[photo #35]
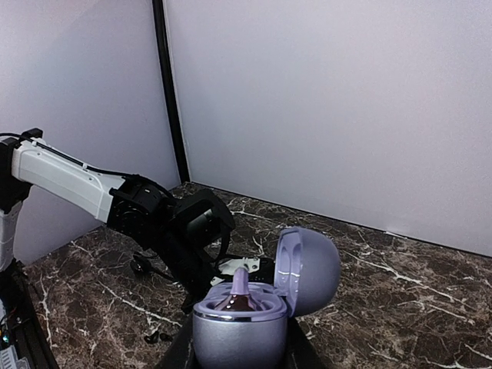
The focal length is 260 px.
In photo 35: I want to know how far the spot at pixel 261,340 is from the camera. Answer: 62 mm
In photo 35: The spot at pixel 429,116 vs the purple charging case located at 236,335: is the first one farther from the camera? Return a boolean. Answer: True
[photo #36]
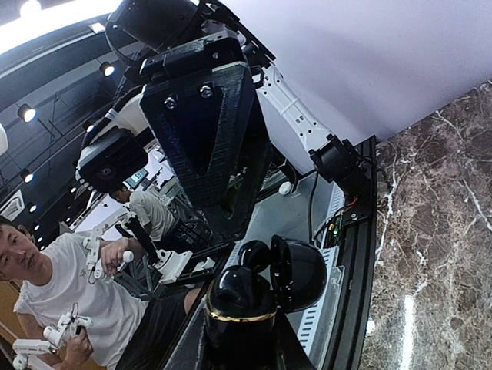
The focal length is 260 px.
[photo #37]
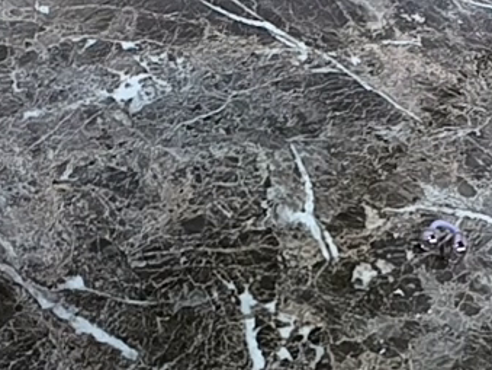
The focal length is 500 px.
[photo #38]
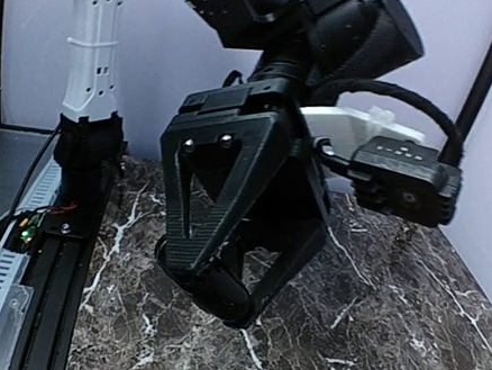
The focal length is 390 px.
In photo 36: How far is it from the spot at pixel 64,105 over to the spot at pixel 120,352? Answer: 4359 mm
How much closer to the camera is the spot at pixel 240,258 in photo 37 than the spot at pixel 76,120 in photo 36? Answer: 3937 mm
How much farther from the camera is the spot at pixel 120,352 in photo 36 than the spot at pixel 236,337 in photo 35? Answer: 744 mm
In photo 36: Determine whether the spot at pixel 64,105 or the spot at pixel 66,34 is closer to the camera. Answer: The spot at pixel 66,34
